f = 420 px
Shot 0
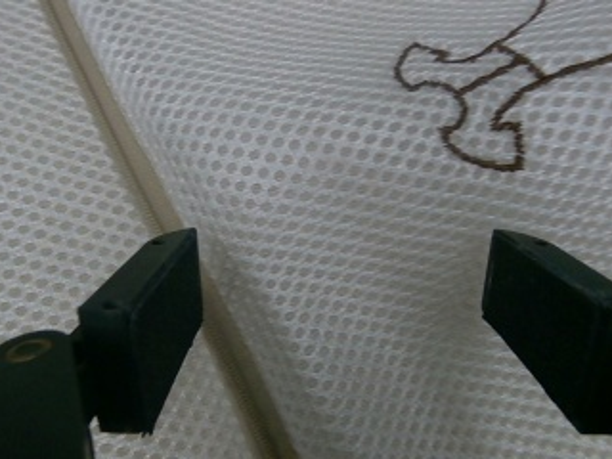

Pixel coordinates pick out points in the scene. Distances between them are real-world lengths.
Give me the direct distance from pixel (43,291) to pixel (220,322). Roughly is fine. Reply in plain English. Straight-line distance, pixel (43,291) to pixel (220,322): 2 inches.
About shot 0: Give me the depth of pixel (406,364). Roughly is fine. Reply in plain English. The camera is separated from pixel (406,364) by 5 inches.
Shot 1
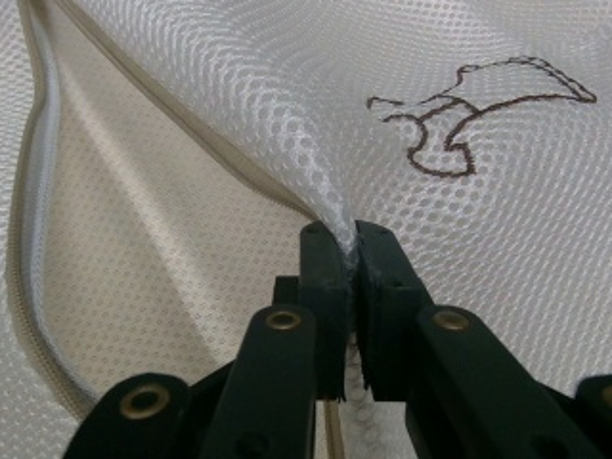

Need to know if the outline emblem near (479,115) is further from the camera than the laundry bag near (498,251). Yes.
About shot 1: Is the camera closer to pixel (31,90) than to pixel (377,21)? Yes.
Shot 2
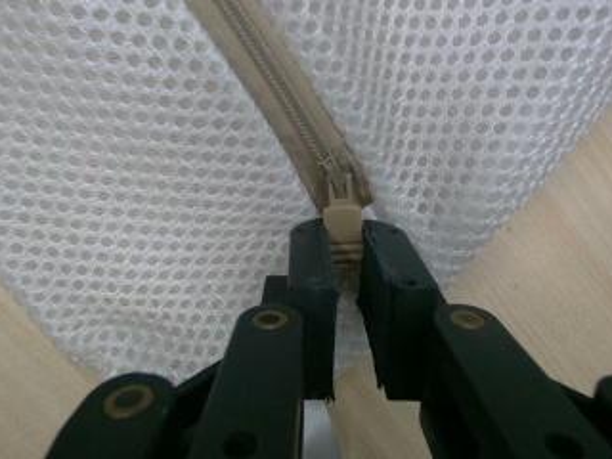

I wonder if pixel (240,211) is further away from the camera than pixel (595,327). No.
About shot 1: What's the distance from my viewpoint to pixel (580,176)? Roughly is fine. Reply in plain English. Relative to the camera, pixel (580,176) sits at a depth of 7 inches.
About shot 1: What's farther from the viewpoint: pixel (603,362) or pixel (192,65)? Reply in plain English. Of the two, pixel (603,362) and pixel (192,65), the farther is pixel (603,362).
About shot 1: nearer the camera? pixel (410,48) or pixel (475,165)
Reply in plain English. Pixel (410,48) and pixel (475,165) differ in depth, and the closer of them is pixel (475,165).
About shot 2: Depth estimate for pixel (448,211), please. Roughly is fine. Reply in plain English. Pixel (448,211) is at a depth of 4 inches.
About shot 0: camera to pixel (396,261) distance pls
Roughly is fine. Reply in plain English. Seen from the camera, pixel (396,261) lies at a depth of 5 inches.
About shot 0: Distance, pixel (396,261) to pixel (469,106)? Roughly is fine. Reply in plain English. The actual distance between pixel (396,261) and pixel (469,106) is close to 2 inches.
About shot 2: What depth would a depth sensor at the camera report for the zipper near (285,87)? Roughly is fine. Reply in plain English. The distance between the camera and the zipper near (285,87) comes out to 4 inches.
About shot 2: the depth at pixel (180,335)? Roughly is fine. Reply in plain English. From the lens, pixel (180,335) is about 4 inches away.
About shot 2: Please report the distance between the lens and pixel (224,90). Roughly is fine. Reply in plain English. The scene depth at pixel (224,90) is 4 inches.
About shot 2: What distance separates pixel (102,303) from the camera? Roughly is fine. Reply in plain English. Pixel (102,303) appears at a camera distance of 4 inches.
